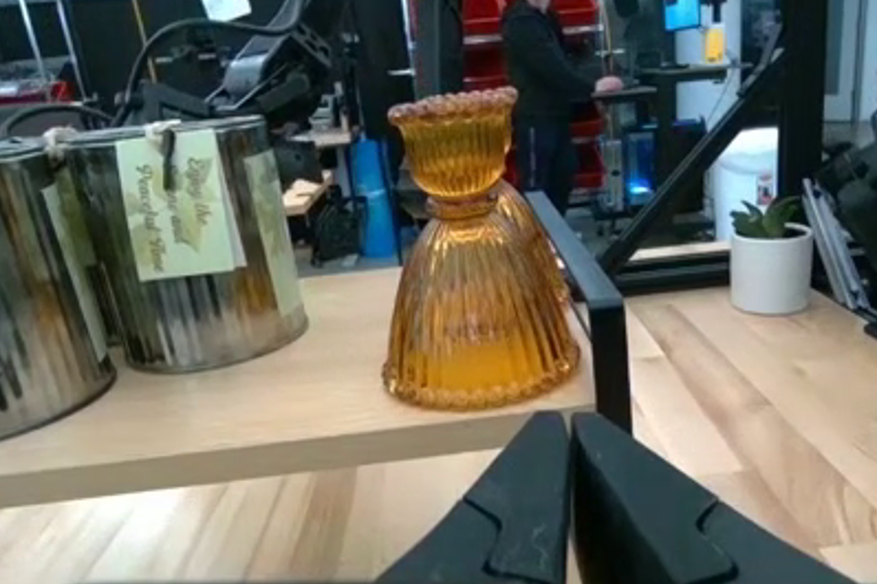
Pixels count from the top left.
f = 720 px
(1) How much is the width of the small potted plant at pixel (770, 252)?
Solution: Best guess: 7.5 cm.
